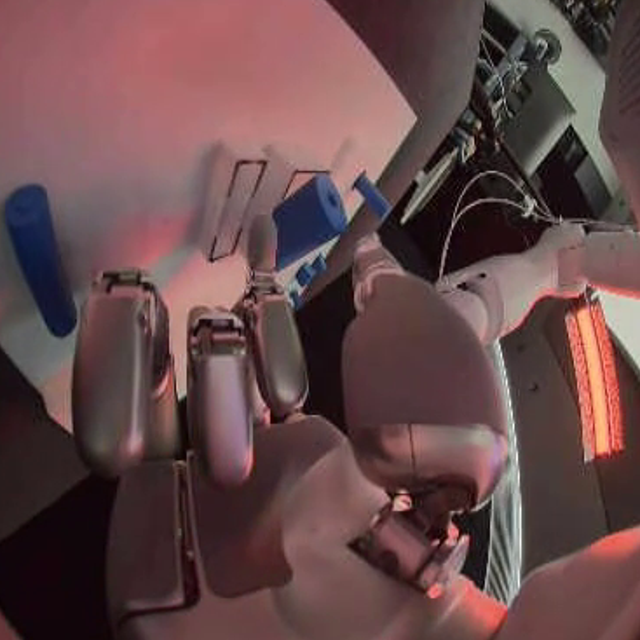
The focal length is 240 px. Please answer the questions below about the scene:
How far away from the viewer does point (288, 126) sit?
0.109 metres

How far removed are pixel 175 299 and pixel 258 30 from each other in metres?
0.134

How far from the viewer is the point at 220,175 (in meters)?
0.093

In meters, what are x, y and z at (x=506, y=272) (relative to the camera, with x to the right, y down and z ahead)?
(0.309, -0.052, 0.316)

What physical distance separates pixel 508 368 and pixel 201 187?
316.8cm

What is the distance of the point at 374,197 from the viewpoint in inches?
8.67

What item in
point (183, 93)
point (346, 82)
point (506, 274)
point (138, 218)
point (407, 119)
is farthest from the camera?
point (506, 274)

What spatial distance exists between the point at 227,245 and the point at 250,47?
8.4 centimetres

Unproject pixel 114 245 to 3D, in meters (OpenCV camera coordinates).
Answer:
(-0.088, -0.023, 0.074)

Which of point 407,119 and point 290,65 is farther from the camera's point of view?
point 407,119

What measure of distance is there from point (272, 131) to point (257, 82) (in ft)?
0.093

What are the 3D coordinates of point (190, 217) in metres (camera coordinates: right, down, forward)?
(-0.065, -0.041, 0.102)

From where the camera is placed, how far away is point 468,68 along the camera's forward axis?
0.264 metres

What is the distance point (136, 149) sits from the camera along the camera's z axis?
0.186 ft

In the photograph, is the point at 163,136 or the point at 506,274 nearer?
the point at 163,136

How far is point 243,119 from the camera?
85 millimetres

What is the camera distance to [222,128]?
0.080 metres

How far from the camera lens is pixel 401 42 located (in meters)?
0.119

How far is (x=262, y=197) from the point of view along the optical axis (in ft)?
0.381

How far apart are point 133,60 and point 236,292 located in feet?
0.588

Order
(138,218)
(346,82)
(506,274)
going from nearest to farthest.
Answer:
(138,218) < (346,82) < (506,274)

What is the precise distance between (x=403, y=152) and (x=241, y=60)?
1.143 ft

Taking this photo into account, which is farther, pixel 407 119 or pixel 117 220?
pixel 407 119
